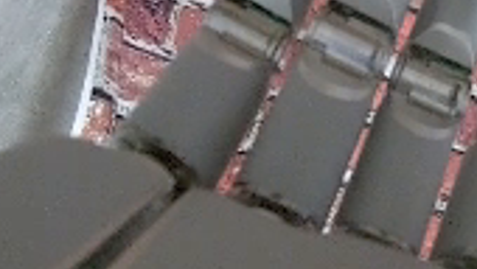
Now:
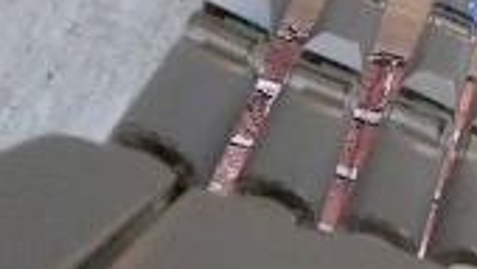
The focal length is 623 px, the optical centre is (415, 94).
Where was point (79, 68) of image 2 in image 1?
out of view
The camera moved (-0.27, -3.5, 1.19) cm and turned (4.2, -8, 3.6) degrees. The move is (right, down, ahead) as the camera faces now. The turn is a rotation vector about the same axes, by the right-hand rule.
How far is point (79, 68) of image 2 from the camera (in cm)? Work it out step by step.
Match in image 1: out of view, so can't triangulate
Depth by eye ≈ 51.4 cm
